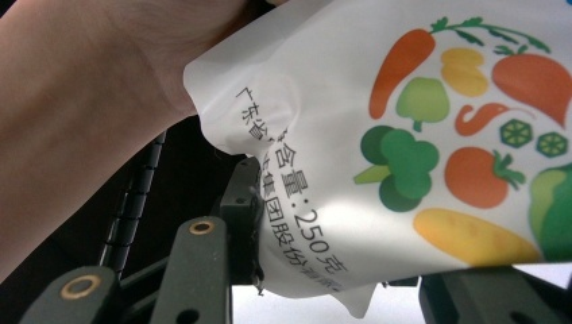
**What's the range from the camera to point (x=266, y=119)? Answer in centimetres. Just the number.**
8.7

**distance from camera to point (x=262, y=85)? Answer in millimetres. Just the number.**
93

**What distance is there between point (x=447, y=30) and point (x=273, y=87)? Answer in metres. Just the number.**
0.042

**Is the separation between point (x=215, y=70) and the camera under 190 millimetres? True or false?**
True

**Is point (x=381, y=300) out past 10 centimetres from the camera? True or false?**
True

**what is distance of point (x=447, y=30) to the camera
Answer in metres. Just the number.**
0.061

